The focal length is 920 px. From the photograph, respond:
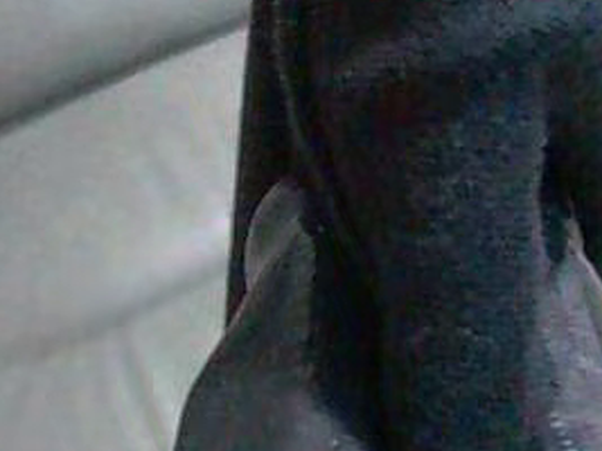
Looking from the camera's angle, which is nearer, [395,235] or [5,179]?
[395,235]

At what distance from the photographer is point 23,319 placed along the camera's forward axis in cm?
66.6

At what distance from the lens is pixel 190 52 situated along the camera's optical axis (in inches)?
34.05

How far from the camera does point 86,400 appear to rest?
59.2 centimetres

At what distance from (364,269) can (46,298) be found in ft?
2.099

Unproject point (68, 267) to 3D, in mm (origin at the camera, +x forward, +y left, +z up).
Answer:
(691, 172, -30)

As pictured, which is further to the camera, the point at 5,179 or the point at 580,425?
the point at 5,179

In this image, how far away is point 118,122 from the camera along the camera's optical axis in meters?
0.808

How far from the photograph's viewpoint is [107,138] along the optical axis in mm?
793

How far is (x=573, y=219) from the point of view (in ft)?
0.266

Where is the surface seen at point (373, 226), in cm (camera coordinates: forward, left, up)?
(6.1, -0.5, 0.0)

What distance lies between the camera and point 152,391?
58.3 cm

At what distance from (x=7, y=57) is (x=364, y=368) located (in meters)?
0.832

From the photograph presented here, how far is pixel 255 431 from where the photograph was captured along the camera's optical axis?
0.060 meters

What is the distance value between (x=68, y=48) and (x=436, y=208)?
82.9 cm

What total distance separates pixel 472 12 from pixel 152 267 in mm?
628

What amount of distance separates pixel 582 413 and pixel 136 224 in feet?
2.169

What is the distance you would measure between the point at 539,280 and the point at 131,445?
1.732 ft

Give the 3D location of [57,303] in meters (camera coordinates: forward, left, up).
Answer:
(0.669, 0.174, -0.055)

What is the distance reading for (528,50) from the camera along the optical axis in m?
0.060

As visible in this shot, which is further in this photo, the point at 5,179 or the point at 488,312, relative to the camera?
the point at 5,179
